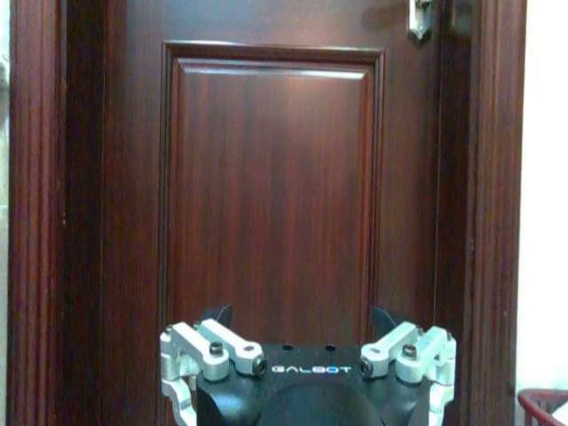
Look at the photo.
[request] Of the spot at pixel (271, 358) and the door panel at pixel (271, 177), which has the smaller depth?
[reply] It looks like the spot at pixel (271, 358) is nearer.
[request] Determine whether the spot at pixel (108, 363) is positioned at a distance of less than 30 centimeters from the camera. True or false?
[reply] false
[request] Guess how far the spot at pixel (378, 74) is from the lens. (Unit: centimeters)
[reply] Somewhere near 59.8 centimeters.
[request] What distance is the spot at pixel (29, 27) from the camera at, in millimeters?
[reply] 466 millimeters from the camera.
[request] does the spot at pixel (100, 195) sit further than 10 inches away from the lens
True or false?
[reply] true
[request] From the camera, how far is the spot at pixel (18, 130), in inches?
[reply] Close to 18.2 inches.
